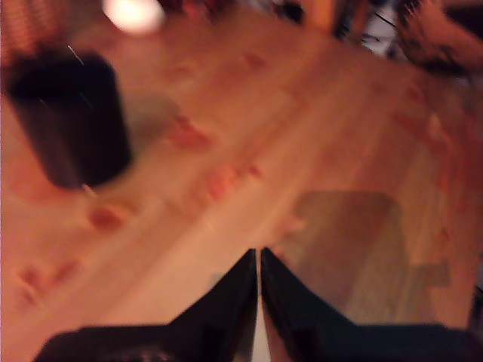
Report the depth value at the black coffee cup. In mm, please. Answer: 254
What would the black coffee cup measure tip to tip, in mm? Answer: 111
